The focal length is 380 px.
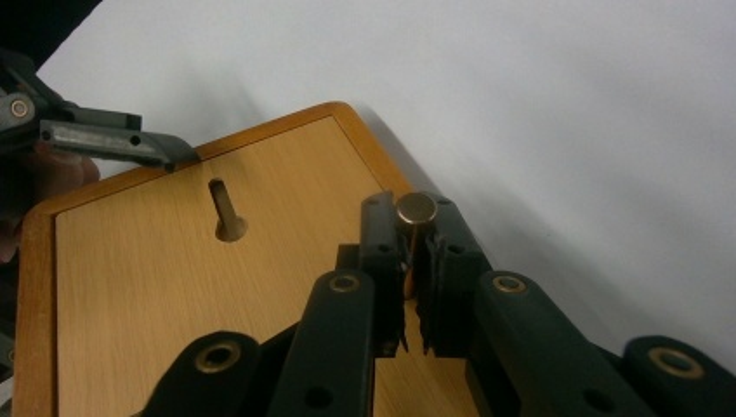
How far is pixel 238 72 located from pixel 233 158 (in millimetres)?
118

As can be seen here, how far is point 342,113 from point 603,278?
10.0 cm

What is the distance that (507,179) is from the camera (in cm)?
13.1

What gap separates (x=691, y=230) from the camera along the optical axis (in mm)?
103

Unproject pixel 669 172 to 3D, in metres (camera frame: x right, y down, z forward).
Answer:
(0.089, -0.010, 0.110)

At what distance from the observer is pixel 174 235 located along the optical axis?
0.111 m

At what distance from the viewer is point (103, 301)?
98 mm

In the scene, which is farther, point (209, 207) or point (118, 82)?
point (118, 82)

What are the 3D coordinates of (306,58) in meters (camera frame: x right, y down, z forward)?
(-0.033, -0.080, 0.202)

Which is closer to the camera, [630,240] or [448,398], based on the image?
[448,398]

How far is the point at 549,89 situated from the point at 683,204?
5.6cm

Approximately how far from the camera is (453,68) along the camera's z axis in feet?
0.514

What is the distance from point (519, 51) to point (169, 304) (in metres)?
0.148

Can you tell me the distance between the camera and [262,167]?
0.126 metres

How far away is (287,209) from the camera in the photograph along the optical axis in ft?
0.370

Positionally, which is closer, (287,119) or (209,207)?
(209,207)

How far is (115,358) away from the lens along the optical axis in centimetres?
8.8

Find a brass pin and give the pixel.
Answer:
(417,209)
